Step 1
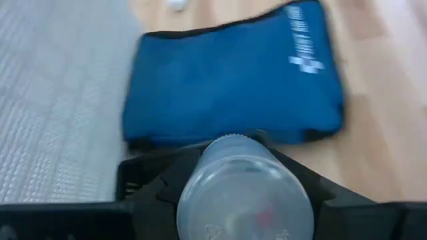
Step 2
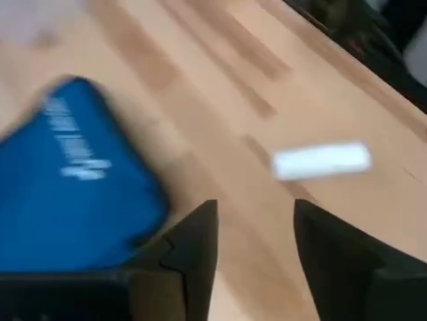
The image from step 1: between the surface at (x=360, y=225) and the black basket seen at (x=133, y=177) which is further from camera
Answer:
black basket seen at (x=133, y=177)
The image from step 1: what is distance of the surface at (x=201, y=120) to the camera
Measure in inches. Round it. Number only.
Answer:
8
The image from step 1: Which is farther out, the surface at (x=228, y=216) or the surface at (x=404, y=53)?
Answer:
surface at (x=404, y=53)
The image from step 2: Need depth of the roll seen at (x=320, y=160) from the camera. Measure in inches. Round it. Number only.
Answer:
9
